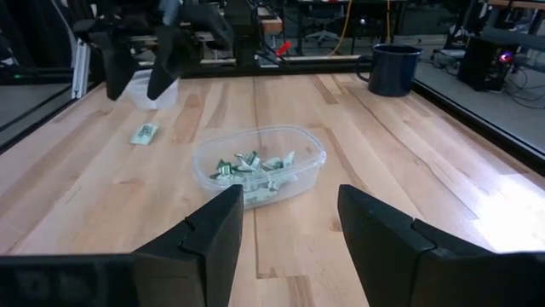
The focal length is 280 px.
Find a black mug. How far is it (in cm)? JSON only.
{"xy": [394, 60], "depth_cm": 54.3}
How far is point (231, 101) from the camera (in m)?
0.562
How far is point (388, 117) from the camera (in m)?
0.491
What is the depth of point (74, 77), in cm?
60.0
